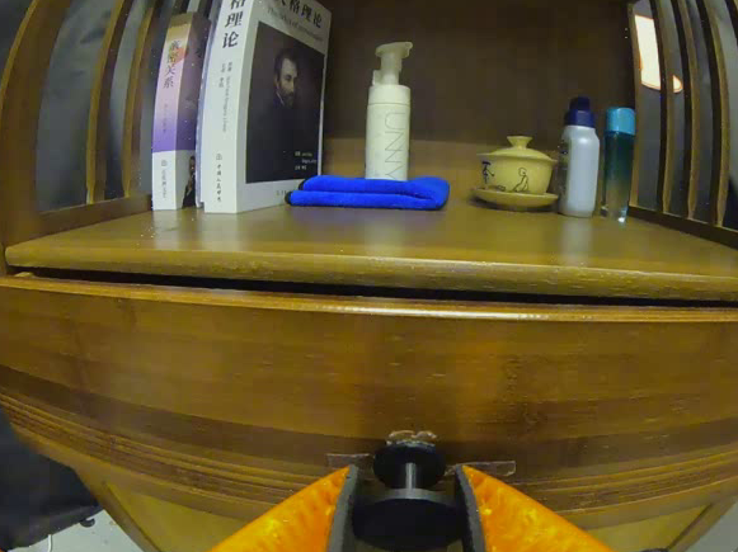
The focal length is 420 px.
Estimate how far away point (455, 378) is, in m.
0.131
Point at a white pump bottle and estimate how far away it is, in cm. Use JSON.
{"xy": [386, 95], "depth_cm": 36.4}
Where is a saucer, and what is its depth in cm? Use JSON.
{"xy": [516, 201], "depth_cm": 37.1}
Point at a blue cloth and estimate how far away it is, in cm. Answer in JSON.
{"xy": [324, 190], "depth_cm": 35.4}
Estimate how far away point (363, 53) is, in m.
0.434
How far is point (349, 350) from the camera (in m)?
0.129
